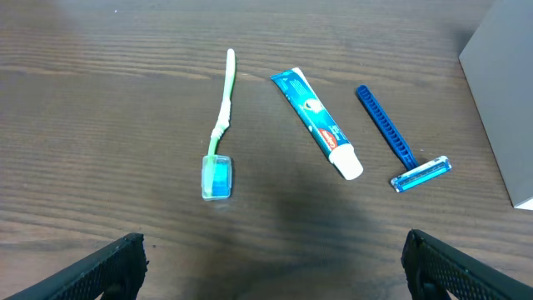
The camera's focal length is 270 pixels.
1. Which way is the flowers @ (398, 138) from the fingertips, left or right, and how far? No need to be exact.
Not in view
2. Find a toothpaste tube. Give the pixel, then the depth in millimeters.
(316, 121), 237 millimeters
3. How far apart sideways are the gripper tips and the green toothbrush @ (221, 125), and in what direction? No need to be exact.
43 millimeters to the left
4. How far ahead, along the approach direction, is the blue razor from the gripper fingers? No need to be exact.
149 millimeters
